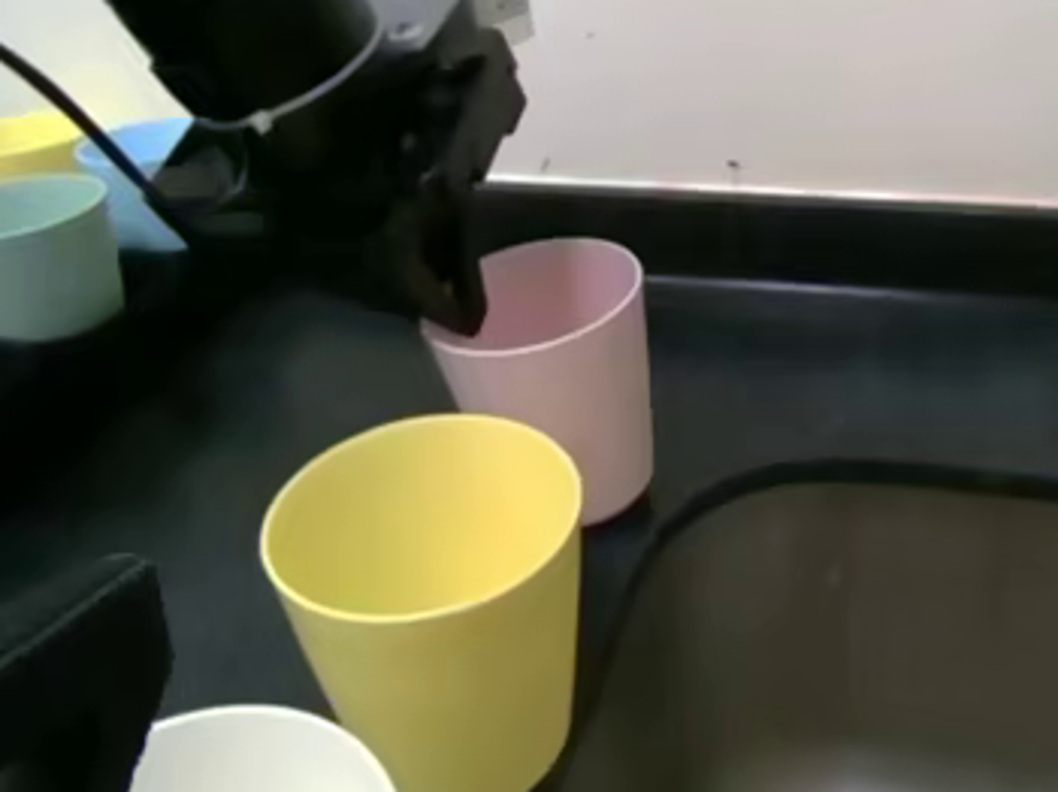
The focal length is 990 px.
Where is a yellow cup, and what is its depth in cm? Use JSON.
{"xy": [418, 533], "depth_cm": 27.7}
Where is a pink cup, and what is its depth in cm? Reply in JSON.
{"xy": [551, 370], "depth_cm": 30.3}
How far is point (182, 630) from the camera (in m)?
0.321
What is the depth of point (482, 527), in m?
0.279
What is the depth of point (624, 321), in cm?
31.6
